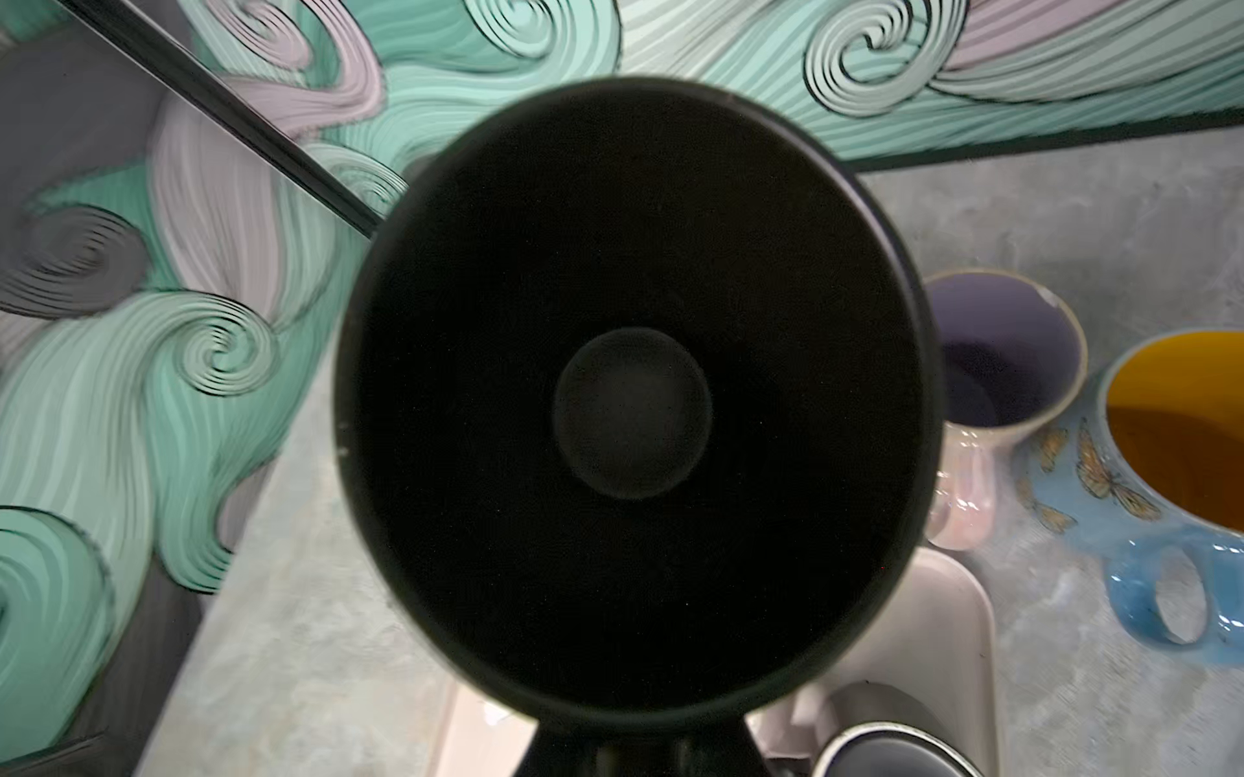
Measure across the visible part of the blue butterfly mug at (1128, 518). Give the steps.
Real size ~ 14.1 cm
Edges: (1128, 352), (1128, 630)
Size in the image = 630 - 352 = 278 px
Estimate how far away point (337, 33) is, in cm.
45.2
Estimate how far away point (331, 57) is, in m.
0.478
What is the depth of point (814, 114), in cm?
42.0
